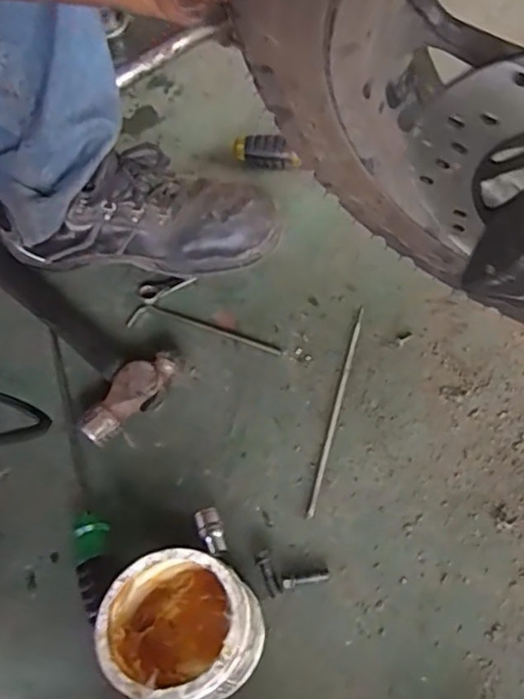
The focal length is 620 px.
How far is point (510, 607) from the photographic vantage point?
0.455 m

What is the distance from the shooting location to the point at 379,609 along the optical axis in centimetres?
47.2

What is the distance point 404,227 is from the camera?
0.440 metres

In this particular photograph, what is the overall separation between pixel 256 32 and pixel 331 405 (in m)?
0.336

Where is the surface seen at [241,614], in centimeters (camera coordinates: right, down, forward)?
(-1.4, 18.3, 41.5)

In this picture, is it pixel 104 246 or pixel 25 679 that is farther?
pixel 104 246

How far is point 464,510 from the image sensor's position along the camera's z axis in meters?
0.502

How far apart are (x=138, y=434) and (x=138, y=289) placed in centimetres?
16.8

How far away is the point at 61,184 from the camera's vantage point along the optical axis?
1.942 ft

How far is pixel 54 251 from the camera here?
654mm

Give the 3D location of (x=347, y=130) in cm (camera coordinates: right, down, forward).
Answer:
(5.1, -12.4, 36.7)

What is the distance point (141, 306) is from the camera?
67.0cm

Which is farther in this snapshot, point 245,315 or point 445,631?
point 245,315

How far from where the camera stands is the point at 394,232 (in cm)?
45.0

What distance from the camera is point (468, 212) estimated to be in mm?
339

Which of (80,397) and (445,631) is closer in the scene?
(445,631)

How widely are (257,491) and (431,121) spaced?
0.355 metres

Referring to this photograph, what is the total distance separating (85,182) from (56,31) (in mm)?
117

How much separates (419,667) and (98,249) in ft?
1.603

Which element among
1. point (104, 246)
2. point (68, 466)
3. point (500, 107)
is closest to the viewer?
point (500, 107)

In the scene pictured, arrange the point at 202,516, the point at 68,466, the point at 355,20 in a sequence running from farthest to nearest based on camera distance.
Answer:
the point at 68,466 → the point at 202,516 → the point at 355,20

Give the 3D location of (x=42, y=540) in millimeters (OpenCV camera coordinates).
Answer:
(-188, 167, 551)

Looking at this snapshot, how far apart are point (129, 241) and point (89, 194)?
5.4cm
